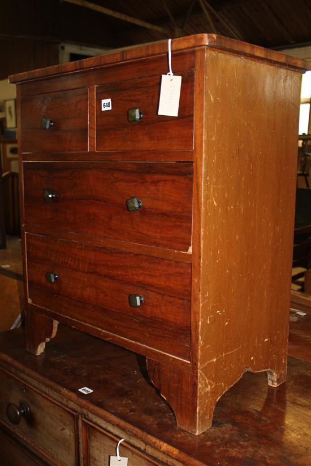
Test: the white paper tag located at (169, 95) width greater than 0.28 feet? True or false?
False
please estimate depth for the hanging tag string located at (169, 59)
(Unit: feet) Leave out the unit.
4.3
What distance separates the white paper tag located at (169, 95) from the camera in feet? Leave out the unit.
4.4
